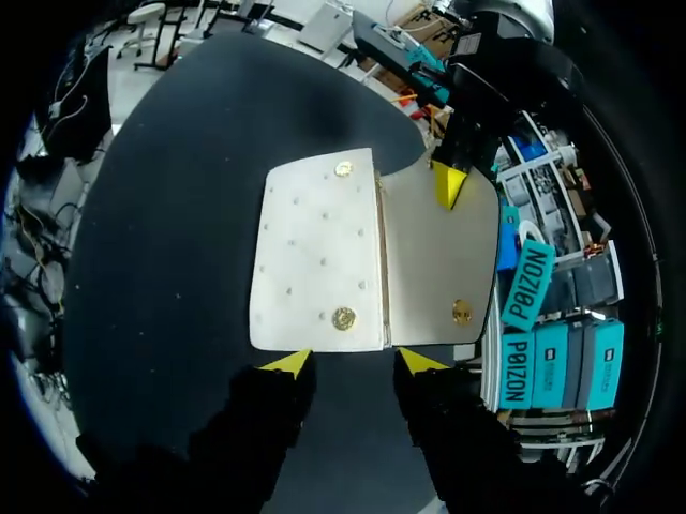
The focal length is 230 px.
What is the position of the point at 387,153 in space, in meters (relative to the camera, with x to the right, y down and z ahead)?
(0.074, -0.257, 0.472)

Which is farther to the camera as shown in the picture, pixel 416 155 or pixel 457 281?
pixel 416 155

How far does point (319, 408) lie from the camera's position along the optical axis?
9.89 inches

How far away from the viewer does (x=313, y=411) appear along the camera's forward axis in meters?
0.244

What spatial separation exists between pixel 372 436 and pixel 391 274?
275 mm

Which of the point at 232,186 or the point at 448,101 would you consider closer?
the point at 448,101

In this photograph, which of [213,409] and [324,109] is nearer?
[213,409]

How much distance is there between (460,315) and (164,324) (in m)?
0.276

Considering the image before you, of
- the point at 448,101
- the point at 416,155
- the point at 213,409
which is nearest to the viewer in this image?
the point at 448,101

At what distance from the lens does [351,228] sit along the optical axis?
201 mm

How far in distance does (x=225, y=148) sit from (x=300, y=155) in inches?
4.72

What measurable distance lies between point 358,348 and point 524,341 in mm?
893

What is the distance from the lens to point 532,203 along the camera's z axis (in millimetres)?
1931

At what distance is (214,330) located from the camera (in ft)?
0.656

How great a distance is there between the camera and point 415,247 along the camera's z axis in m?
0.206

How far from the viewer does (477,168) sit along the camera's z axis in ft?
0.486

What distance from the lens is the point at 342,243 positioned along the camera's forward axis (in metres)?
0.199

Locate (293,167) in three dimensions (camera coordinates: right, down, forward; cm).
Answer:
(-7.3, -11.5, 24.2)

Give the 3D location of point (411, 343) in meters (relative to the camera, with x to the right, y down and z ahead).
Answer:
(0.050, 0.069, 0.189)

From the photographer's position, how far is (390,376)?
1.109 feet

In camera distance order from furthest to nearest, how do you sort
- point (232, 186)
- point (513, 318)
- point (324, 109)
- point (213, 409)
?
point (513, 318) > point (324, 109) > point (232, 186) > point (213, 409)

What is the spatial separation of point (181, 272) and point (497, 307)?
3.229 feet

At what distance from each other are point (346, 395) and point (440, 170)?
29.6 centimetres
